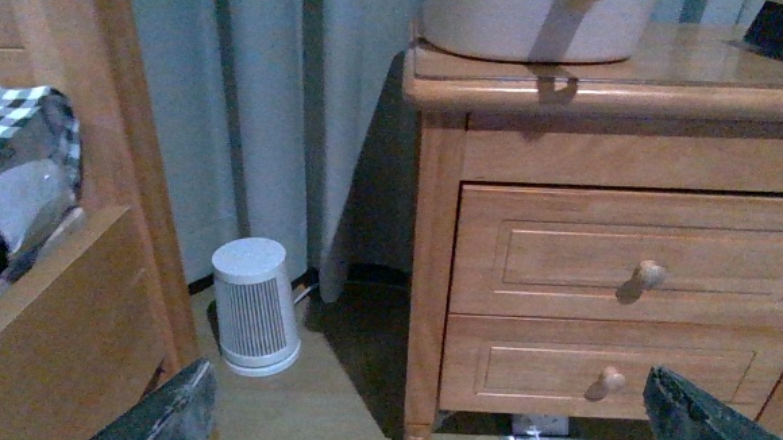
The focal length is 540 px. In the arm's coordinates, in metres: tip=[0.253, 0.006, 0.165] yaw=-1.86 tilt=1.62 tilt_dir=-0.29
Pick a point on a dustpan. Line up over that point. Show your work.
Dustpan: pixel (519, 22)
Where the gripper would land: below the image
Error right in the image ~ 0.108 m
Error up in the image ~ 0.414 m
Image right, in the arm's axes = (cos(yaw), sin(yaw)) = (cos(-1.86), sin(-1.86)) = (-0.285, -0.958)
Image up, in the arm's axes = (-sin(yaw), cos(yaw)) = (0.958, -0.285)
Move = error right * image right + error up * image up = 0.108 * (-0.285, -0.958) + 0.414 * (0.958, -0.285) = (0.366, -0.221) m
Goal = tip + move = (0.253, 0.006) + (0.366, -0.221) = (0.619, -0.215) m
Length of the move = sqrt(0.366**2 + (-0.221)**2) = 0.428 m
Lined up before the move (within 0.02 m)? 0.428 >= 0.02, so no
